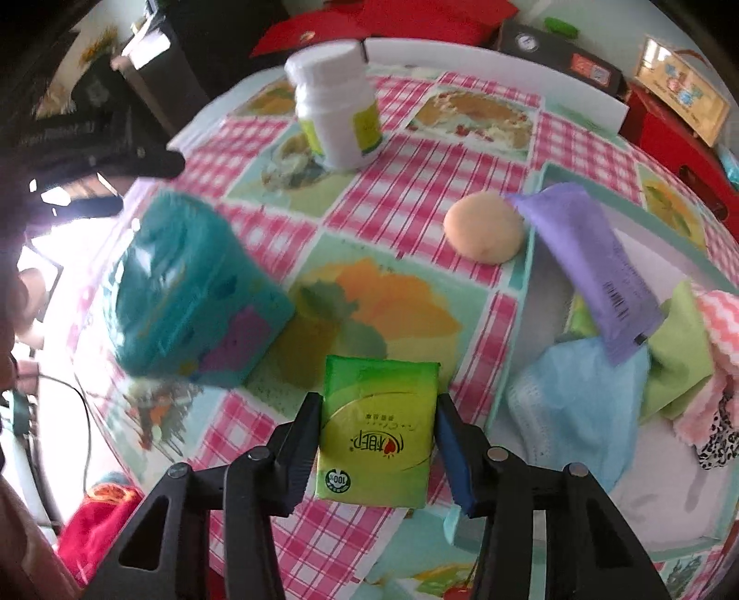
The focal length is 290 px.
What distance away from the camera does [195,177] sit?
0.23 metres

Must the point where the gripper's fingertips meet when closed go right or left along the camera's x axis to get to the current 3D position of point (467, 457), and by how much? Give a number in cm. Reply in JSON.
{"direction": "right", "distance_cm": 2.7}

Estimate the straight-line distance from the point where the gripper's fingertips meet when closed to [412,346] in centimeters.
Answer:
3.8

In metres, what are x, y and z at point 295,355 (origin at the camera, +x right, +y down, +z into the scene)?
(-0.045, 0.017, 0.158)

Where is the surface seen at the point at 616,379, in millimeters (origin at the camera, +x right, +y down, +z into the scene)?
(110, 24, 93)

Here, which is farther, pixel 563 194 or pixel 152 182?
pixel 152 182

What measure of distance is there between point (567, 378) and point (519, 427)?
3.2 centimetres

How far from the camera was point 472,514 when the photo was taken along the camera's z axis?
0.06 meters

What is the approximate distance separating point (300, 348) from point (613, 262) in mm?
179

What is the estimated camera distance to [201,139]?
26.3cm

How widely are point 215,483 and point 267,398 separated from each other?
9.0 cm

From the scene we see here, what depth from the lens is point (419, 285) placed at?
0.16 meters

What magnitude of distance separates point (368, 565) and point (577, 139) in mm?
388

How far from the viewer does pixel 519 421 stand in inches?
4.48

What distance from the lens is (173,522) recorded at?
4.3 cm

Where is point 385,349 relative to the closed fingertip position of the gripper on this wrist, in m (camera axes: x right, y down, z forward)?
(0.005, -0.024, 0.022)

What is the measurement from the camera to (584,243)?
107 mm

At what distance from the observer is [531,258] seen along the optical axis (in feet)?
0.41

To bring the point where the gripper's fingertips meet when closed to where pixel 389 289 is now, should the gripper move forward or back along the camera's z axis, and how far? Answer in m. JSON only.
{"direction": "forward", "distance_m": 0.033}

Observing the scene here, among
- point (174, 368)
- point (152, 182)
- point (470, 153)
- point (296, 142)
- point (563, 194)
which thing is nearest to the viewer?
point (174, 368)

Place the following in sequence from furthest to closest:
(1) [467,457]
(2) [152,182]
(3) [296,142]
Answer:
(2) [152,182], (3) [296,142], (1) [467,457]

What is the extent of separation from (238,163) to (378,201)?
6.48 inches

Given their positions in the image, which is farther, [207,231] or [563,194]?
[563,194]

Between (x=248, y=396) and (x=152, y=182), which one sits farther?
(x=152, y=182)

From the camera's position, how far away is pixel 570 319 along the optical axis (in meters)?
0.12

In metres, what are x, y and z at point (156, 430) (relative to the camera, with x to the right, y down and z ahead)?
(-0.161, 0.077, 0.153)

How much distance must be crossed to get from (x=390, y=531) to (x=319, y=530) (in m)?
0.04
